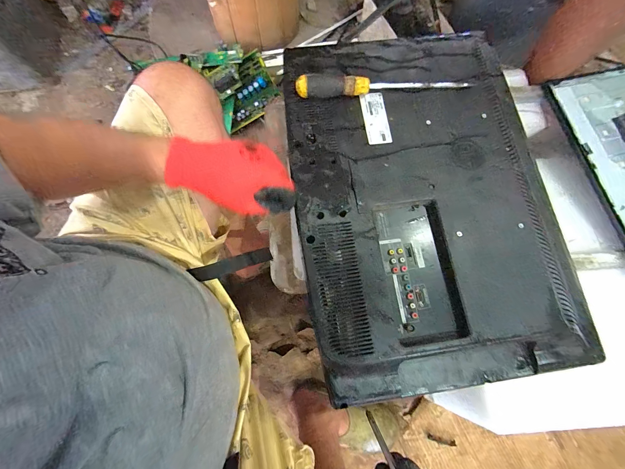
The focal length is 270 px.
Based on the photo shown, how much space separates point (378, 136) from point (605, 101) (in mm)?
493

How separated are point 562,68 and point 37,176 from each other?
882mm

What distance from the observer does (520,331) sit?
386 mm

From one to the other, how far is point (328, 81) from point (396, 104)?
12.4 cm

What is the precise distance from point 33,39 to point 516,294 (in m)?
1.370

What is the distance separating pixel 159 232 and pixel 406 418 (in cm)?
69.0

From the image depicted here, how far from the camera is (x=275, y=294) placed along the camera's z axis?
28.89 inches

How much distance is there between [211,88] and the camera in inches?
16.86

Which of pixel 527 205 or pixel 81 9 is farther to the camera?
pixel 81 9

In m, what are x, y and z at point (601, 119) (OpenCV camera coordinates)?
(0.566, -0.225, 0.534)

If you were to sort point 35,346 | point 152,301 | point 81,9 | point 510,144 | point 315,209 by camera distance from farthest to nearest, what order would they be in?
1. point 81,9
2. point 510,144
3. point 315,209
4. point 152,301
5. point 35,346

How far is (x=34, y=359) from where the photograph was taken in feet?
0.602

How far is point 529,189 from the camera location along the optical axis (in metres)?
0.445

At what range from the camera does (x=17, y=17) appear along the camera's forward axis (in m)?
0.772

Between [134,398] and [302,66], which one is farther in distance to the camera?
[302,66]

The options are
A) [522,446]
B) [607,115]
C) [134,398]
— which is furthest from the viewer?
[522,446]

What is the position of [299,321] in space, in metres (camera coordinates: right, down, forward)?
(-0.035, 0.230, 0.724)

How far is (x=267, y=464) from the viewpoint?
36.3 centimetres

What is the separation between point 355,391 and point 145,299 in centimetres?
29.4

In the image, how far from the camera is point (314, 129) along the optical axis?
1.491 ft

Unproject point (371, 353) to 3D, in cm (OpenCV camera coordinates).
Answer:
(8.0, 16.2, 37.0)

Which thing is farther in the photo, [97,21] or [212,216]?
[97,21]

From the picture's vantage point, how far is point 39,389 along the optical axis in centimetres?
17.8
